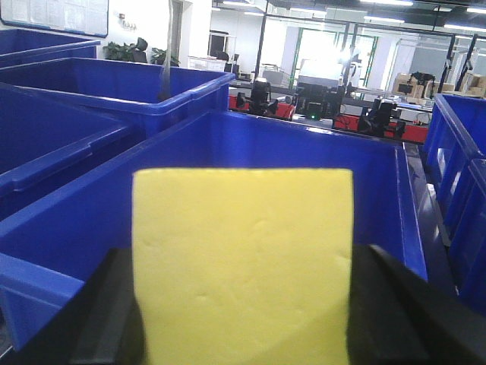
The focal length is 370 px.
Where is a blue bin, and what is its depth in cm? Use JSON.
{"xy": [124, 89], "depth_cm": 104.5}
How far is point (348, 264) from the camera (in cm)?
8.9
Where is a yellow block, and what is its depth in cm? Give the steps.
Location: (241, 251)
Opposite edges: (134, 266), (349, 266)
Size in pixels = 349 - 134 = 215 px
Real size ≈ 5.0 cm
Depth = focal length × real size / size in pixels = 370 × 5.0 / 215 = 8.6 cm
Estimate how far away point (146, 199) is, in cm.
8.6
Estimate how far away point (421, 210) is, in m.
0.819
